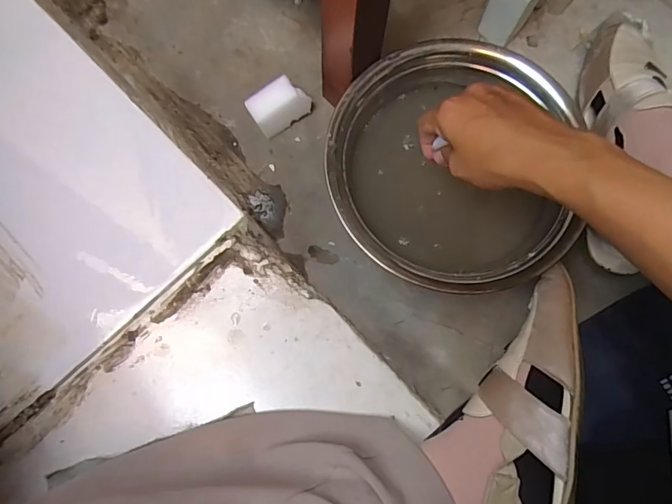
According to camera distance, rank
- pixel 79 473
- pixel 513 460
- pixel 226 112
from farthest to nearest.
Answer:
1. pixel 226 112
2. pixel 79 473
3. pixel 513 460

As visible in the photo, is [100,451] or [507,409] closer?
[507,409]

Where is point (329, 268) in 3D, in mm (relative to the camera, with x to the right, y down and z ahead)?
(-6, 16, 458)

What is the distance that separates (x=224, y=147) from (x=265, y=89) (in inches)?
2.86

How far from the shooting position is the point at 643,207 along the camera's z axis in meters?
0.251

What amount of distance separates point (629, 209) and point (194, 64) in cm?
43.5

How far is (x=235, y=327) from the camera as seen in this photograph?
1.455 feet

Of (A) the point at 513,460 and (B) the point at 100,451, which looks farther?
(B) the point at 100,451

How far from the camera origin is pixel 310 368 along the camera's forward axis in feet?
1.424

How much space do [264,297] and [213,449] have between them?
139mm

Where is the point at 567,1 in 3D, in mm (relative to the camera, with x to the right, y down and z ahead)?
(262, -284, 522)

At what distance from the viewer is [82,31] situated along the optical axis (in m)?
0.509

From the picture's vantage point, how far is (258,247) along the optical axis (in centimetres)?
46.1

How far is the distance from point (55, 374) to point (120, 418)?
0.076 m

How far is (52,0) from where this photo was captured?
0.515 metres

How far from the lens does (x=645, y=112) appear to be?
401mm

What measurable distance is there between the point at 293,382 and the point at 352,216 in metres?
0.164

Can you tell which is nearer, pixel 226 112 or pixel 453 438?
pixel 453 438

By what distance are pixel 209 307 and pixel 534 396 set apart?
0.972 feet

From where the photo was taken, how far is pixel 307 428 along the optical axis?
41.6 cm

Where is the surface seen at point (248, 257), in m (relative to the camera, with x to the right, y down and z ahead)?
(-0.085, 0.005, 0.458)

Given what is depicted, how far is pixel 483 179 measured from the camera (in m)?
0.324

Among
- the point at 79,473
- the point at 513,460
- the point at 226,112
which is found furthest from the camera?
the point at 226,112
